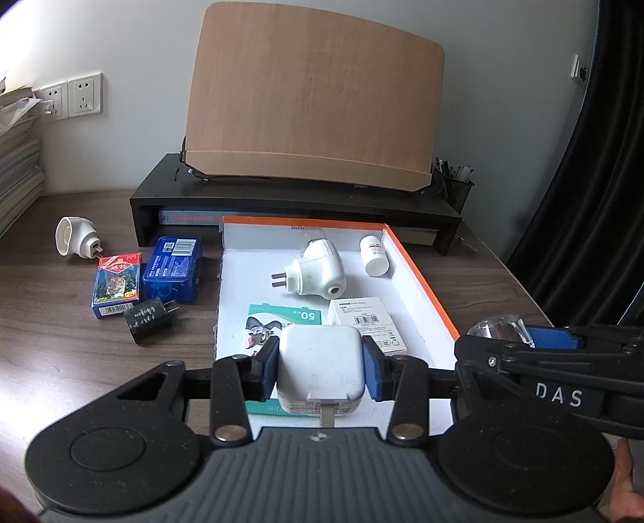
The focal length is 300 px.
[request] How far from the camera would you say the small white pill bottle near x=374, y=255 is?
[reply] 38.2 cm from the camera.
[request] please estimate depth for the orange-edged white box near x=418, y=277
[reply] 33.8 cm from the camera.
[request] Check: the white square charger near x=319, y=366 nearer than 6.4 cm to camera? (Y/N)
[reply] N
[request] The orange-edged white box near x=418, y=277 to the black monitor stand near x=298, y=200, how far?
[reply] I'd say 17.8 cm.
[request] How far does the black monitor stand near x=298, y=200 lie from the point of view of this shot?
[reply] It's 37.9 cm away.
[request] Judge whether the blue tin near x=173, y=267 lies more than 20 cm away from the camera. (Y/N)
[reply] Y
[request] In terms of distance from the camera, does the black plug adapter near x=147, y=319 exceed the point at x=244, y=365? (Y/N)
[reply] Y
